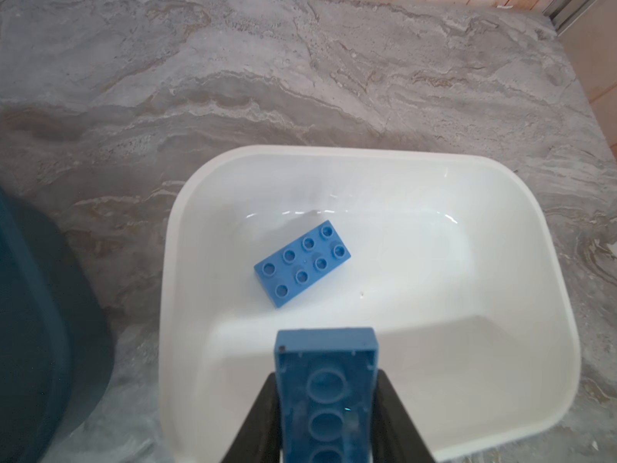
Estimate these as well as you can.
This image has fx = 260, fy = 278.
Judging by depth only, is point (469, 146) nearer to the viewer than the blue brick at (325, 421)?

no

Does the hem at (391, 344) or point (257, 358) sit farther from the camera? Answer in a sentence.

The camera can't see the hem from here.

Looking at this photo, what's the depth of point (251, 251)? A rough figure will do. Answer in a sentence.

Looking through the camera, point (251, 251) is about 19 cm away.

